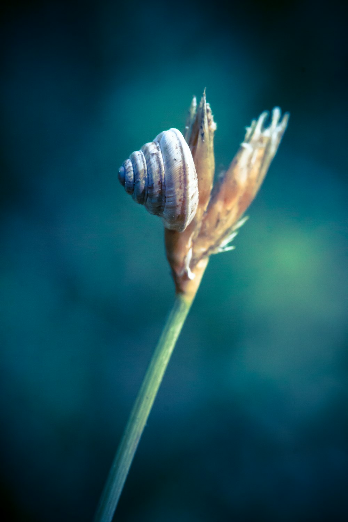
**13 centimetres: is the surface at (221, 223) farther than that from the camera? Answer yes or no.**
No.

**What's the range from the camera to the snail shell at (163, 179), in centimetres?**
Approximately 4.5 centimetres.

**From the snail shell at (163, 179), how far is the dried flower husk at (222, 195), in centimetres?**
Approximately 1.3 centimetres.

